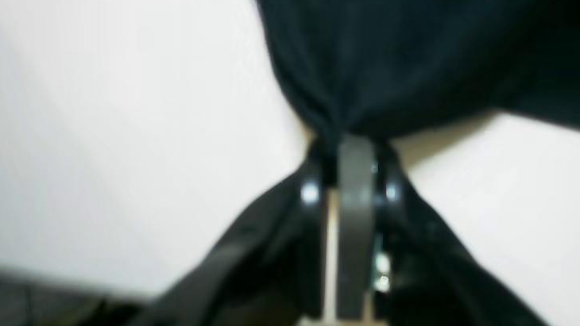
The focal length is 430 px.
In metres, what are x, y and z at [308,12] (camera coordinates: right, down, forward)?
(0.006, -0.043, 0.126)

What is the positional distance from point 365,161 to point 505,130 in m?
0.05

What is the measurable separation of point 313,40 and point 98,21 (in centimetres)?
9.6

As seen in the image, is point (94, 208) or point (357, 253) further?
point (94, 208)

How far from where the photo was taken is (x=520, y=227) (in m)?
0.12

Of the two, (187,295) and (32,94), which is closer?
(187,295)

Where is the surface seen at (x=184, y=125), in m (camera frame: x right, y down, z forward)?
(-0.038, -0.013, 0.166)

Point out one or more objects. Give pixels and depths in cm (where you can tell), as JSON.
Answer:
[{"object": "table", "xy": [63, 101], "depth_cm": 18.8}, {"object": "t-shirt", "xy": [460, 5]}]

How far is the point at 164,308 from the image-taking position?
0.218 ft

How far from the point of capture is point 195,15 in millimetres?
159

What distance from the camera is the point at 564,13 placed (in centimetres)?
11.2

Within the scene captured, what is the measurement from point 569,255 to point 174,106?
142 millimetres

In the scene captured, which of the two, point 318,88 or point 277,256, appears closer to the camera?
point 277,256

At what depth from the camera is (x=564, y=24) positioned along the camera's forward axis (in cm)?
11.2

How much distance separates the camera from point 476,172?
0.413 ft

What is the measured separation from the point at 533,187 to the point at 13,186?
213 mm

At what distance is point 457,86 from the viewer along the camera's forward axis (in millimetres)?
117

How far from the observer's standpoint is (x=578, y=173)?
114 millimetres
